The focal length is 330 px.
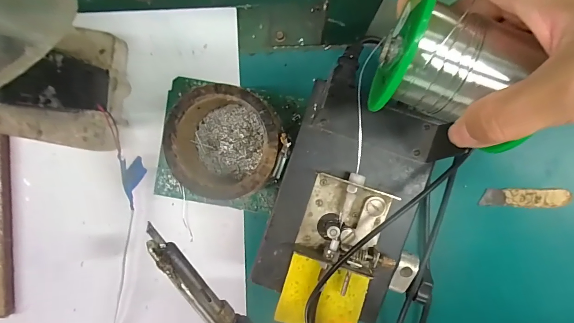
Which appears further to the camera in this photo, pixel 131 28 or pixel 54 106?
pixel 131 28

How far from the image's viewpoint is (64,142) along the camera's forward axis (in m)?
0.325

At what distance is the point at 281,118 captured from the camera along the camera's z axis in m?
0.329

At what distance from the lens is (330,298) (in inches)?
10.13

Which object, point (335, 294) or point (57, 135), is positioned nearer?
point (335, 294)

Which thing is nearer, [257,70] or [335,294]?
[335,294]

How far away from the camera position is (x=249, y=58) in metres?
0.332

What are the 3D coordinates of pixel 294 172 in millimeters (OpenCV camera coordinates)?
(6, 10, 265)

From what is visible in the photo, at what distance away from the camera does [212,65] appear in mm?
333

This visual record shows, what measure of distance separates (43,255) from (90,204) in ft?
0.271

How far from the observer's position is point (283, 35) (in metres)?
0.323

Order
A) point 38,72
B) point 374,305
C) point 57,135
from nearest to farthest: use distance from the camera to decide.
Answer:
point 38,72 < point 374,305 < point 57,135

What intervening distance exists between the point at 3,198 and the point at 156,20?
0.241 meters

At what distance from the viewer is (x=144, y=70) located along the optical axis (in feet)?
1.109

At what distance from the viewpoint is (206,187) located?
28.3 centimetres

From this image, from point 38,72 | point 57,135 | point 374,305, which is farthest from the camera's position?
point 57,135

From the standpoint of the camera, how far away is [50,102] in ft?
0.780

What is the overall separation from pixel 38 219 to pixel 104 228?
7.1 centimetres

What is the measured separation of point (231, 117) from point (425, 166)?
7.29 inches

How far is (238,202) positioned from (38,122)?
0.211 meters

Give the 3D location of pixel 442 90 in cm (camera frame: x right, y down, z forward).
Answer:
(8.0, -3.6, 16.9)

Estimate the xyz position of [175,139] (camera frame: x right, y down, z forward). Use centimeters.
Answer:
(-9.5, -1.9, 27.9)
